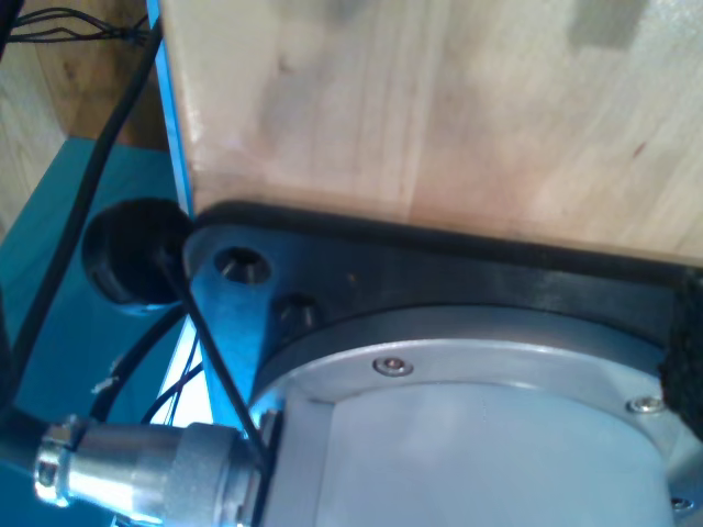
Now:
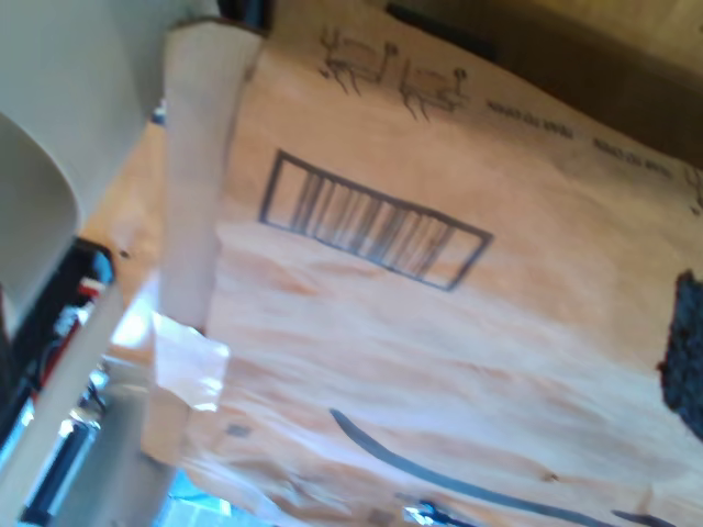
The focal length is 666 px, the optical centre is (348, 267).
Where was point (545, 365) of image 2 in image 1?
out of view
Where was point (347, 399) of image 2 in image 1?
out of view
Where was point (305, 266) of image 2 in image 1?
out of view
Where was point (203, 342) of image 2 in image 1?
out of view
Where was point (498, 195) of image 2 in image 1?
out of view
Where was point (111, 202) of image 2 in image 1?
out of view
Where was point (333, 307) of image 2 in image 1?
out of view
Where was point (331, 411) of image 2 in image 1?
out of view
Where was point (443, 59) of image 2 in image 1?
out of view
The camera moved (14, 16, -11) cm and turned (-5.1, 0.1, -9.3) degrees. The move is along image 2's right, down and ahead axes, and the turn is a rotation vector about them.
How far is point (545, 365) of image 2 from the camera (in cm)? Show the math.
In image 1: out of view, so can't triangulate
Depth by eye ~ 31.0 cm
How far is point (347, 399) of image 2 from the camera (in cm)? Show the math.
In image 1: out of view, so can't triangulate
Depth by eye ~ 43.6 cm
